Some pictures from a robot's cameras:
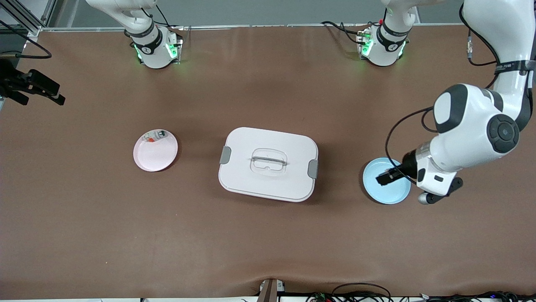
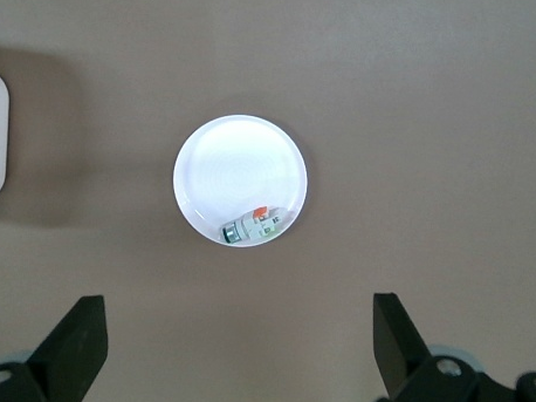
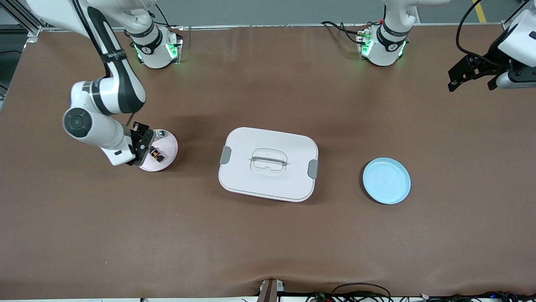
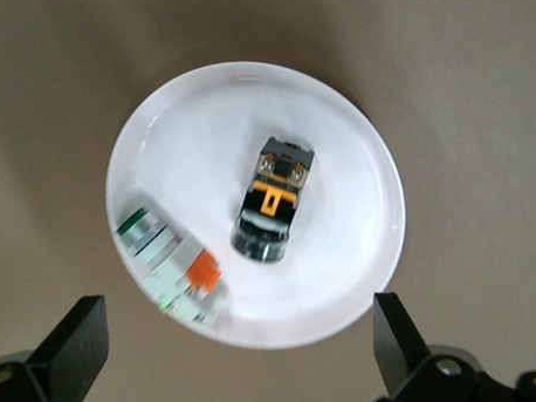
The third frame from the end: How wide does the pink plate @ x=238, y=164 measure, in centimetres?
The pink plate @ x=238, y=164: about 18.4 cm.
